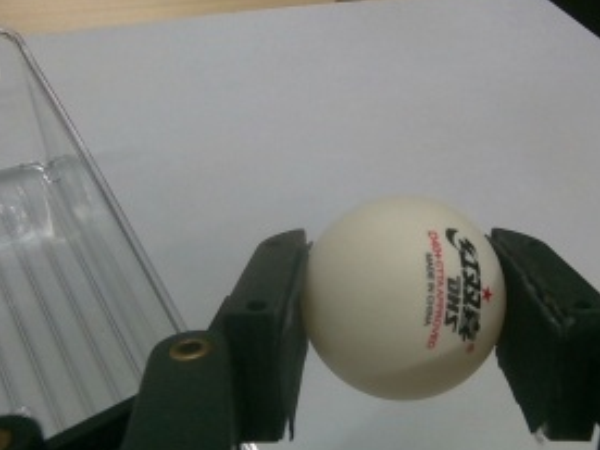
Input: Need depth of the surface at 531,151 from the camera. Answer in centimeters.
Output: 34.9 centimeters
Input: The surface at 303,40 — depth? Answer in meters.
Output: 0.375 meters
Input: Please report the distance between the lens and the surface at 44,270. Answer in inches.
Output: 8.6 inches
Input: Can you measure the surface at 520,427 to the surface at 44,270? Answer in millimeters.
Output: 230 millimeters
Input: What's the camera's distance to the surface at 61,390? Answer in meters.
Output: 0.190 meters
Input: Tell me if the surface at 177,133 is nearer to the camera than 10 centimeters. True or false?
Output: false
